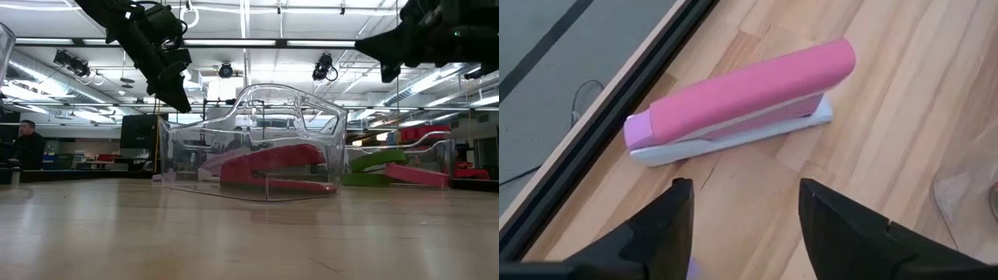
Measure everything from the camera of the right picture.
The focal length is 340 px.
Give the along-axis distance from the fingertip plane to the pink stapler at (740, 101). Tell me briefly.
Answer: That'd be 5.1 inches.
